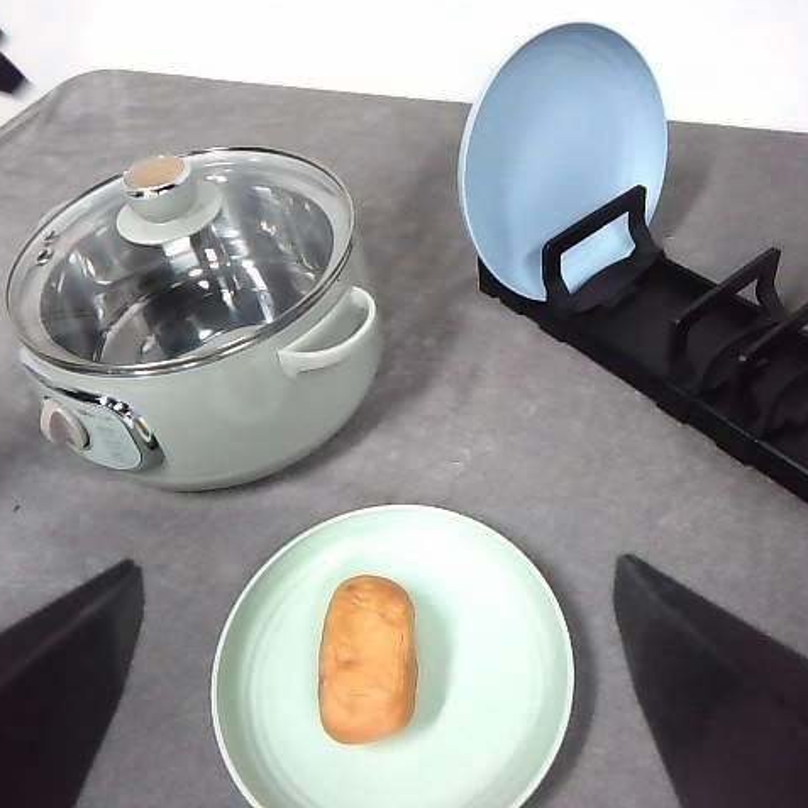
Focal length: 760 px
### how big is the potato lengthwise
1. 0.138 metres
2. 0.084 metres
2

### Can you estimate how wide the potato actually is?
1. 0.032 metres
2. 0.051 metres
2

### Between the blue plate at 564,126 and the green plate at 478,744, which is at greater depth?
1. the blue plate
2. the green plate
1

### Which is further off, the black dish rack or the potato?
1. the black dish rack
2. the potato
1

